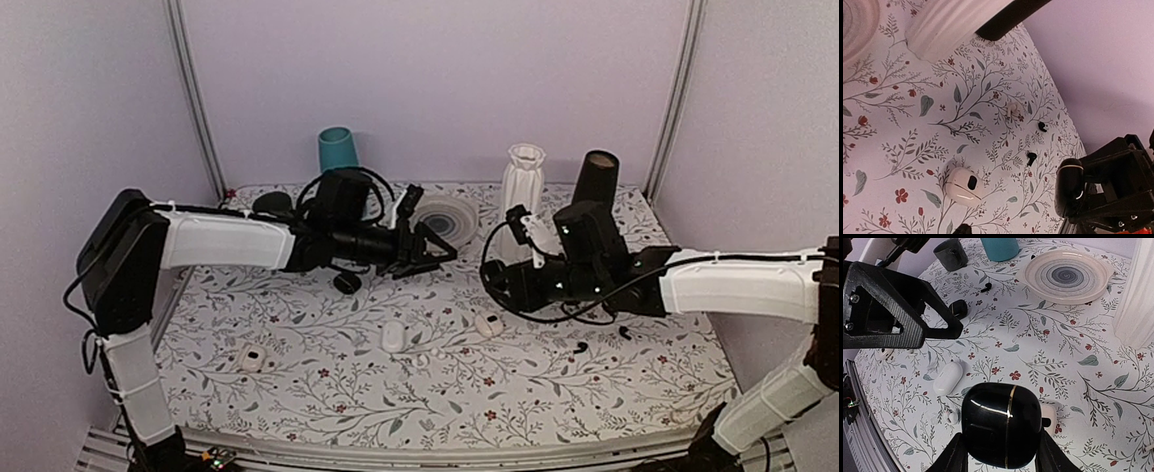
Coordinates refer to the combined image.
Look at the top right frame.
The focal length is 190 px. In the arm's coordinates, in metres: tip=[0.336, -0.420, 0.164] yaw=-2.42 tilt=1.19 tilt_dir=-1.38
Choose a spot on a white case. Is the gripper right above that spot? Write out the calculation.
White case: at (962, 186)
Where the gripper would land: (914, 221)
Error right in the image ≈ 0.048 m
Error up in the image ≈ 0.051 m
Image right, in the arm's axes = (cos(yaw), sin(yaw)) = (cos(-2.42), sin(-2.42)) = (-0.751, -0.661)
Image up, in the arm's axes = (-sin(yaw), cos(yaw)) = (0.661, -0.751)
Move = error right * image right + error up * image up = 0.048 * (-0.751, -0.661) + 0.051 * (0.661, -0.751) = (-0.002, -0.070) m
Goal = tip + move = (0.336, -0.420) + (-0.002, -0.070) = (0.334, -0.490) m
Length of the move = sqrt((-0.002)^2 + (-0.070)^2) = 0.070 m
Lined up (within 0.02 m)? 0.070 >= 0.02, so no
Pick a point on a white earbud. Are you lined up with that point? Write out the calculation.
White earbud: at (1012, 109)
Where the gripper would land: (914, 221)
Error right in the image ≈ 0.149 m
Error up in the image ≈ 0.224 m
Image right, in the arm's axes = (cos(yaw), sin(yaw)) = (cos(-2.42), sin(-2.42)) = (-0.751, -0.661)
Image up, in the arm's axes = (-sin(yaw), cos(yaw)) = (0.661, -0.751)
Move = error right * image right + error up * image up = 0.149 * (-0.751, -0.661) + 0.224 * (0.661, -0.751) = (0.036, -0.267) m
Goal = tip + move = (0.336, -0.420) + (0.036, -0.267) = (0.372, -0.687) m
Length of the move = sqrt(0.036^2 + (-0.267)^2) = 0.269 m
Lined up (within 0.02 m)? 0.269 >= 0.02, so no
